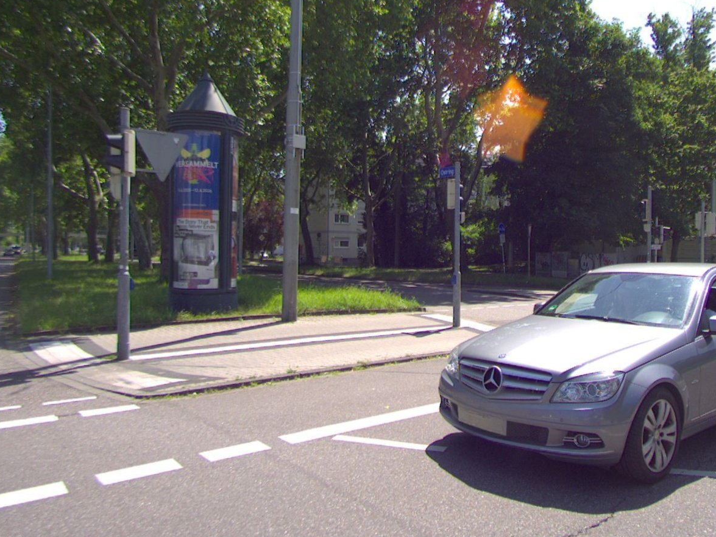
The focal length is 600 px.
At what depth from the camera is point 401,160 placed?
178 ft

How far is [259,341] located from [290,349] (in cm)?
100

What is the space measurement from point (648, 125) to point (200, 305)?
24.1 metres

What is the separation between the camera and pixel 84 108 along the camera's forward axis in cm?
2109

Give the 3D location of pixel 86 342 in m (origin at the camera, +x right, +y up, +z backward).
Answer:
(-4.48, -1.18, -10.59)

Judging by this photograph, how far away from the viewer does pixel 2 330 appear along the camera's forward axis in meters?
12.0

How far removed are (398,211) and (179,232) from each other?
117 ft

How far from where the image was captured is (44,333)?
11449 mm

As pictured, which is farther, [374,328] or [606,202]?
[606,202]

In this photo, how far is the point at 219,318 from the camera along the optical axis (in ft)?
43.4

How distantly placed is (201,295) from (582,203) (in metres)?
23.8

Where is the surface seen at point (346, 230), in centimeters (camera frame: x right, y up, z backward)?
(-122, 437, -7224)

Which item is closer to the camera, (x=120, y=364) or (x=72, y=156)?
(x=120, y=364)

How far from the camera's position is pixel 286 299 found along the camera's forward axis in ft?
43.9

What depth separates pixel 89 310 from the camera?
41.3 feet

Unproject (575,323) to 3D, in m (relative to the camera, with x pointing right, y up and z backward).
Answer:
(1.76, -0.43, -4.76)

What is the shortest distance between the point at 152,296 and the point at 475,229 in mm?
38051

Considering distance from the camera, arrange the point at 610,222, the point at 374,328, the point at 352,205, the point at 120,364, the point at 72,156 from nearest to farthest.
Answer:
the point at 120,364, the point at 374,328, the point at 610,222, the point at 72,156, the point at 352,205

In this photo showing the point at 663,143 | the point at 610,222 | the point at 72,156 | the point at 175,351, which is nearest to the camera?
the point at 175,351

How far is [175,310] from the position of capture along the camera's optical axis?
45.4 feet

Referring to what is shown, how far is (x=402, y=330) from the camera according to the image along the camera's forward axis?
1213 cm

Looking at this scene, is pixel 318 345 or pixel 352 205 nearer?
pixel 318 345

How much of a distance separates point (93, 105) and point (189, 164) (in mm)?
9574
